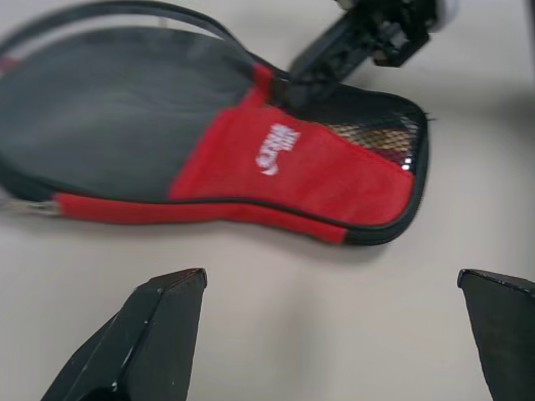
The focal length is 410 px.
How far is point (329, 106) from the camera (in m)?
0.258
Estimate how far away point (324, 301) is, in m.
0.194
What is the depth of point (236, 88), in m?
0.260
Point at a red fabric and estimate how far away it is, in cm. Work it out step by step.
Location: (77, 207)
Opposite edges: (59, 202), (345, 228)
Apparent size = √((345 − 59)² + (228 − 202)²) = 287 px
Actual size ≈ 14.3 cm
Depth = focal length × actual size ÷ apparent size = 410 × 14.3 ÷ 287 = 20.4 cm
